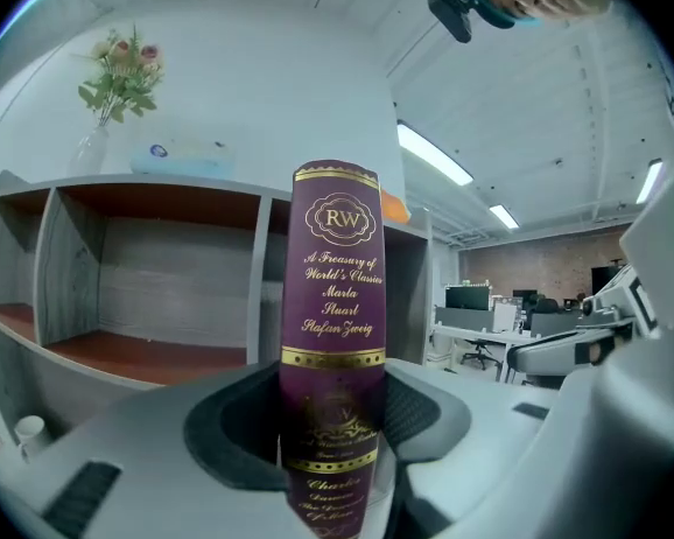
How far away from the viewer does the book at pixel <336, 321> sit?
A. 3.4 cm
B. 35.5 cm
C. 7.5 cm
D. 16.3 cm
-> C
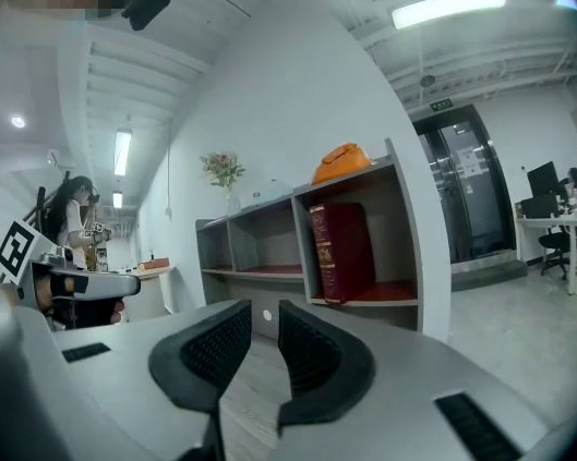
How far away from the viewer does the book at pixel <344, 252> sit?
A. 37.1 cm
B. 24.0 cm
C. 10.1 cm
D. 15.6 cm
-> A
